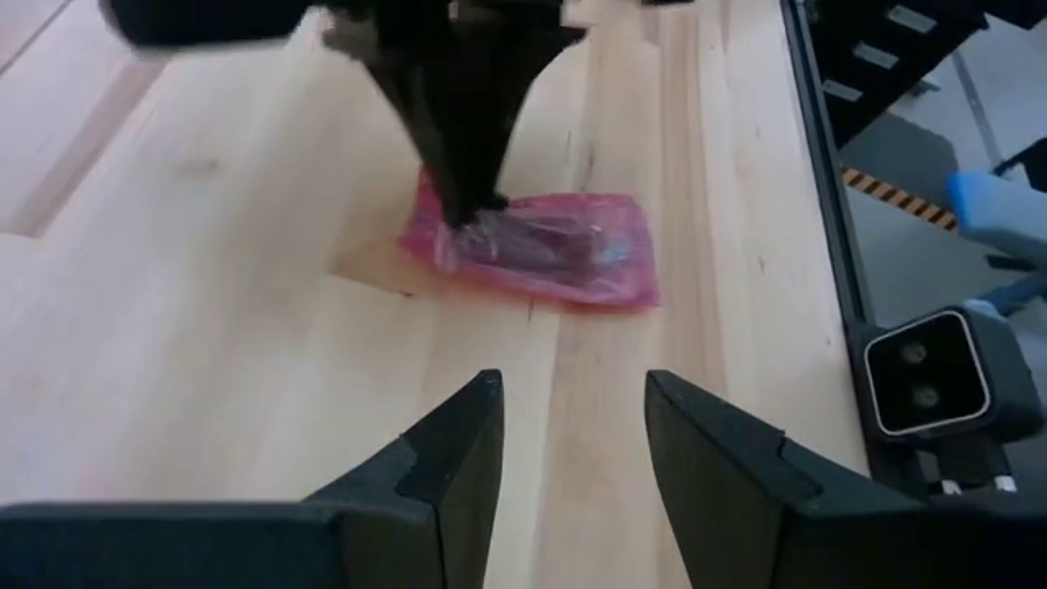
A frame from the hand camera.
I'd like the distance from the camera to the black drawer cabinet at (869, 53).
51 cm
